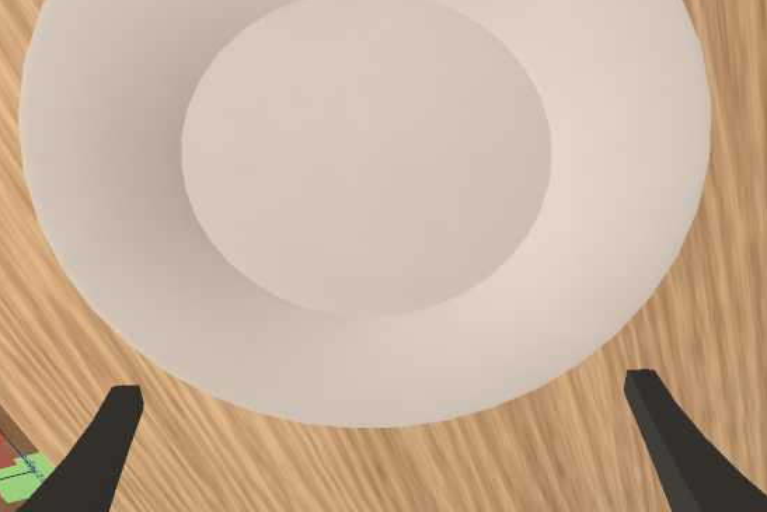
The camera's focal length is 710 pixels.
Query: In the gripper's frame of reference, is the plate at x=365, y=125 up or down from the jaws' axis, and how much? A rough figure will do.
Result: 13 mm up.
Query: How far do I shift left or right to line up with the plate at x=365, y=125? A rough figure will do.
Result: 4 mm to the left.
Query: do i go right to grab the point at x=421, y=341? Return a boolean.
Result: True
